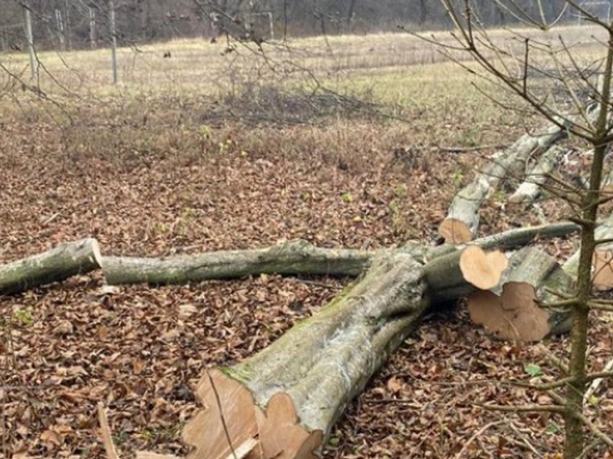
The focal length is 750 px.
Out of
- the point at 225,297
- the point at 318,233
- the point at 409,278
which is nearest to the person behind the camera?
the point at 409,278

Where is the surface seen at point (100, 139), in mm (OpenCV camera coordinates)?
(-4040, -1774, 15084)

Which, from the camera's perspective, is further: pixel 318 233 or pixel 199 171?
pixel 199 171

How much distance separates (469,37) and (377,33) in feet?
145

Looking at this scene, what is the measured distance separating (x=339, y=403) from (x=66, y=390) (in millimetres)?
2211

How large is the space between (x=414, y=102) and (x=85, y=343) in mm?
14533

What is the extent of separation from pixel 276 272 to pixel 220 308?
3.13 feet

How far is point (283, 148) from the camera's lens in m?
14.3

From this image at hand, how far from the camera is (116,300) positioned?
7.36 meters

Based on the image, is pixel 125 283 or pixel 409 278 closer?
pixel 409 278

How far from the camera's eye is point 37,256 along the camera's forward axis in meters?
7.90

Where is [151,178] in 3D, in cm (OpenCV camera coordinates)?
(-263, -86, 1300)

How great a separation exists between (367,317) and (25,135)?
13.1 metres

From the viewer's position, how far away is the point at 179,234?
9.77 metres

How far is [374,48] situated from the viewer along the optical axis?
115 ft

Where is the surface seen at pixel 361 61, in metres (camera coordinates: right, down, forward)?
(2.21, -6.74, 30.24)

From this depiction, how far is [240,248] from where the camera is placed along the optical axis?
9.20m

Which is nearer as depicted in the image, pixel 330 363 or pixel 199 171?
pixel 330 363

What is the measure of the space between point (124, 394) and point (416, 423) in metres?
2.19

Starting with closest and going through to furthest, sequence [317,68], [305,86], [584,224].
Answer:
[584,224], [305,86], [317,68]

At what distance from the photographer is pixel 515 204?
10.3 meters

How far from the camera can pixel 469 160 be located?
12.8m

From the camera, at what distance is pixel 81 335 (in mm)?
6659
